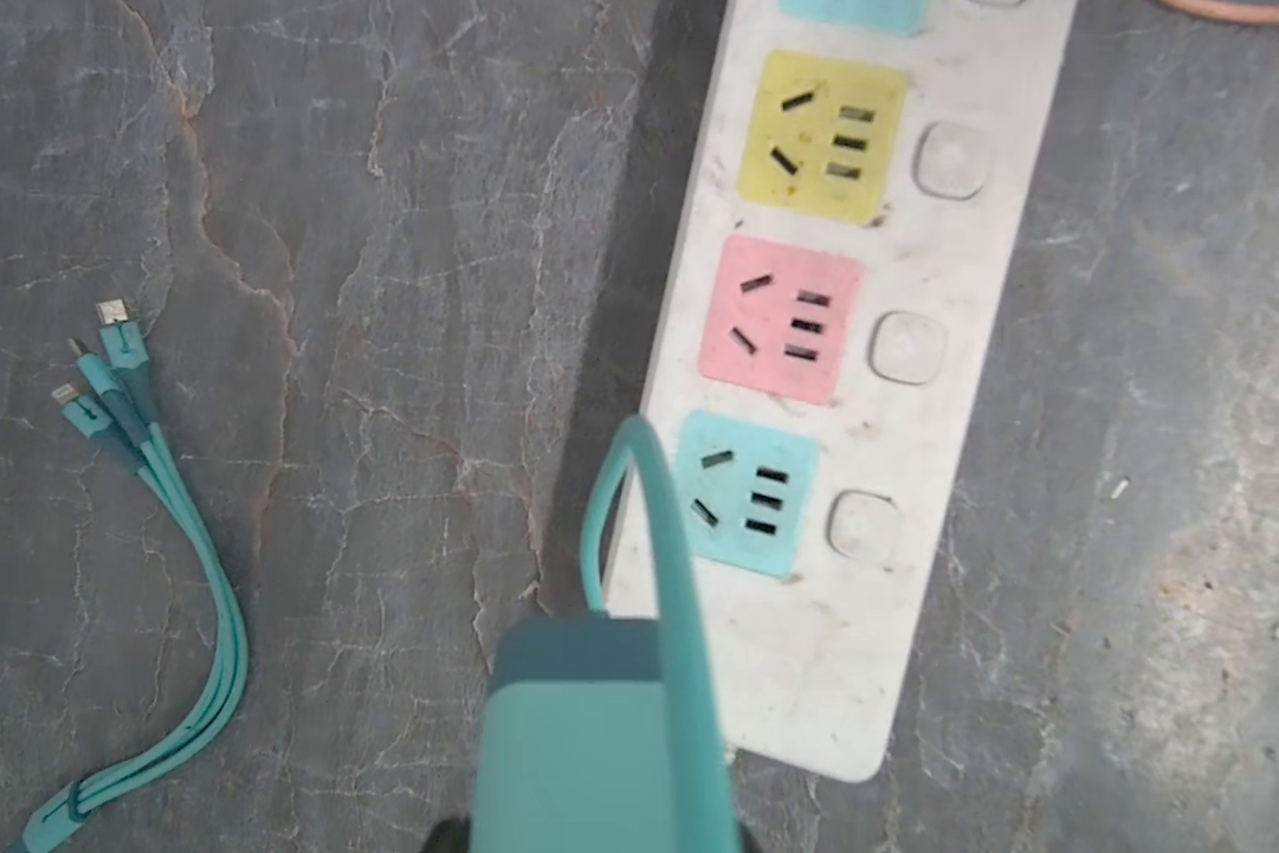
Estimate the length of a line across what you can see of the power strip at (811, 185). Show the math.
Real size ≈ 7.7 cm
Edge pixels: (695, 158), (1015, 234)
Size in the image = √((1015 - 695)² + (234 - 158)²) = 329 px
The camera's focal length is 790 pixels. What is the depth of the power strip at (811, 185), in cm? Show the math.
Depth = focal length · real size / size in the image = 790 · 7.7 / 329 = 18.5 cm
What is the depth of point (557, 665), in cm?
10.3
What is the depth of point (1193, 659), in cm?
21.2
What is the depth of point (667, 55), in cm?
22.7
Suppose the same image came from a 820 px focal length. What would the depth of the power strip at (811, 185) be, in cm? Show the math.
Depth = focal length · real size / size in the image = 820 · 7.7 / 329 = 19.2 cm
